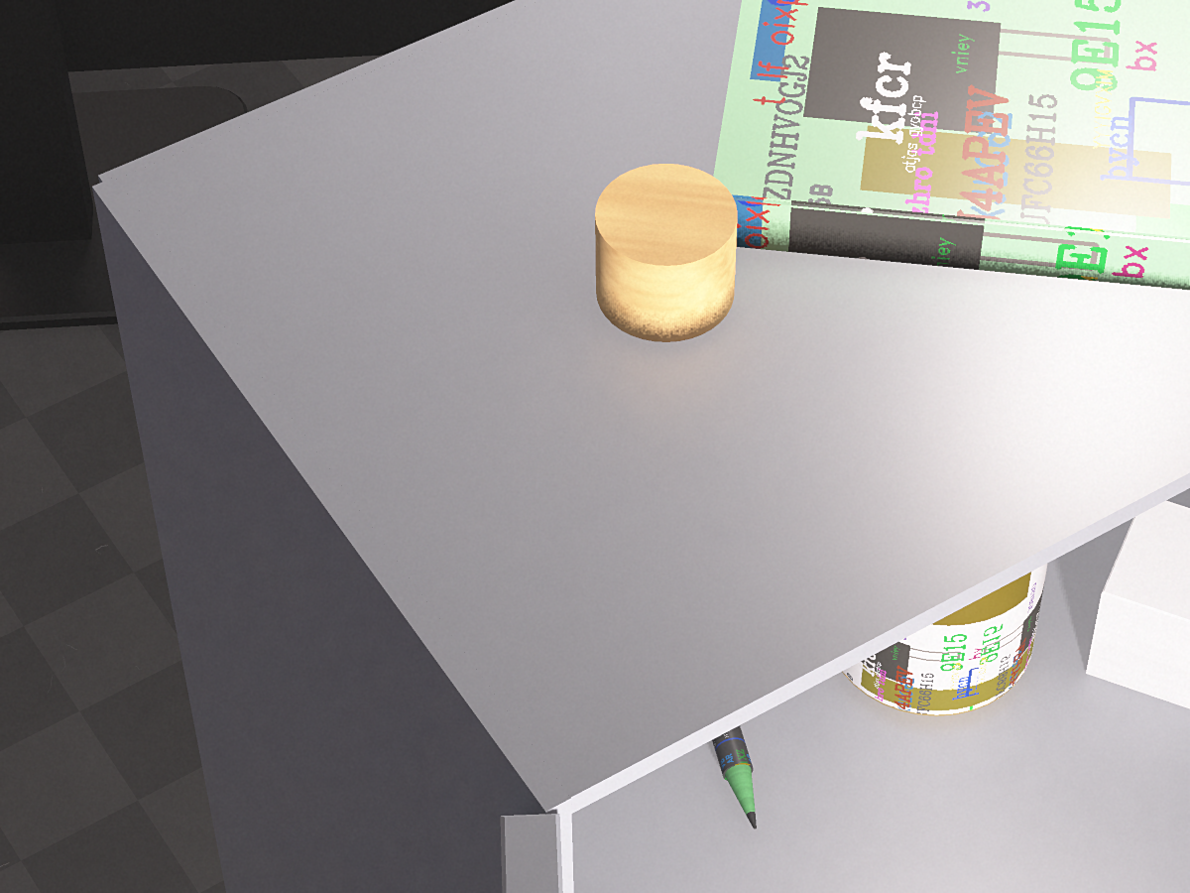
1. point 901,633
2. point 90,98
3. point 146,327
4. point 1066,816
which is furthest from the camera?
point 90,98

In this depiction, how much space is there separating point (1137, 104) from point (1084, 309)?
0.064 m

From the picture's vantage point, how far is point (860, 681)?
1.076 m

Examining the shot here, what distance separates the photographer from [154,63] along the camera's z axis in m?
1.565

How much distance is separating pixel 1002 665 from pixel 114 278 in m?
0.358

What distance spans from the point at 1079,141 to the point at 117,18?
811 mm

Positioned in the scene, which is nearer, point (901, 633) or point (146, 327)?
point (901, 633)

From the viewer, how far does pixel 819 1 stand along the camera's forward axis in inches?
34.22

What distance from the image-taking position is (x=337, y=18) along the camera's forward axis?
1551mm

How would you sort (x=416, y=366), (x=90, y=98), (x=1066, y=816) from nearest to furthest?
(x=416, y=366) < (x=1066, y=816) < (x=90, y=98)

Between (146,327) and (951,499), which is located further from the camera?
(146,327)

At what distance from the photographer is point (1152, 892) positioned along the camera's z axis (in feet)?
3.380

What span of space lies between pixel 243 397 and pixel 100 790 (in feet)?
2.122

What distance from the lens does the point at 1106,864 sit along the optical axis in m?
1.038

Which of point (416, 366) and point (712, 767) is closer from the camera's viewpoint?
point (416, 366)

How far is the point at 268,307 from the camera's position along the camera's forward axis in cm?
82.1

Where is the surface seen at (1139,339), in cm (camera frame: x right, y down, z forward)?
(14.4, -2.8, 81.1)

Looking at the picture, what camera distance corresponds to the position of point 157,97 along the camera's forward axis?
169.1 cm

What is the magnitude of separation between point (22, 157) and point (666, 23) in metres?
0.751

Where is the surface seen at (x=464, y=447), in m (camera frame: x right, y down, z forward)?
(-0.034, 0.000, 0.789)

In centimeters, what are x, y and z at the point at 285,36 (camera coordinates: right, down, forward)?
(-15.8, -20.9, 155.7)

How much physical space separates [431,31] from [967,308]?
2.575 feet

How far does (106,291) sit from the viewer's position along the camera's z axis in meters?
1.598
